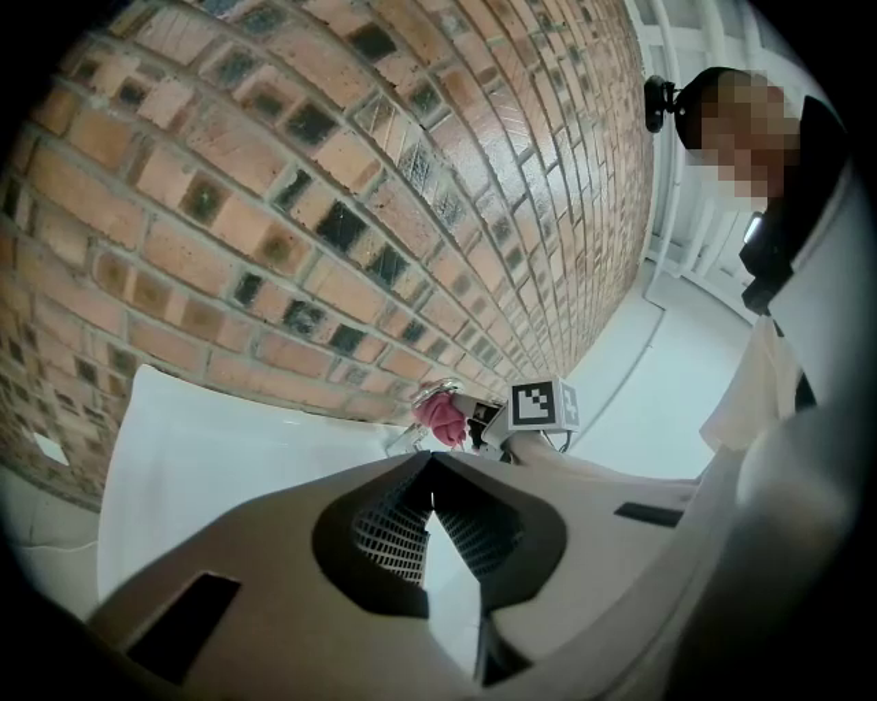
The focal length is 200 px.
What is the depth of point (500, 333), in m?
0.524
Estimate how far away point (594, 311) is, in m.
0.961
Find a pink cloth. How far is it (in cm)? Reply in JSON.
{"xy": [436, 412], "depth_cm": 34.7}
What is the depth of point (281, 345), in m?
0.243
